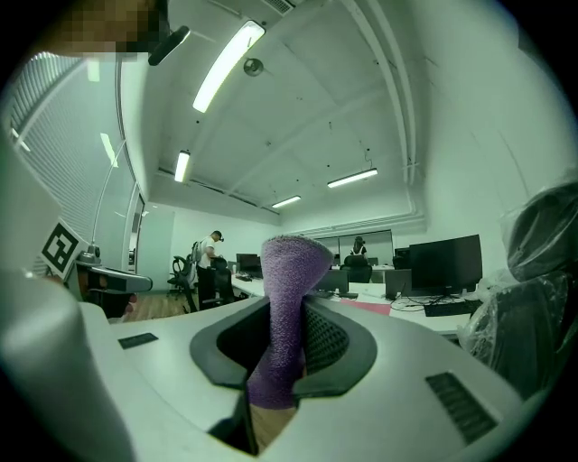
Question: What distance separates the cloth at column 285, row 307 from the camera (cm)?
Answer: 8.1 cm.

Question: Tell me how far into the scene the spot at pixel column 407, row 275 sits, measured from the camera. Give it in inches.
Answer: 35.9 in.

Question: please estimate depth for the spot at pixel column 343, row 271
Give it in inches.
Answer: 53.1 in.

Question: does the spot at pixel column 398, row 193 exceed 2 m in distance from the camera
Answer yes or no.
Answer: Yes.

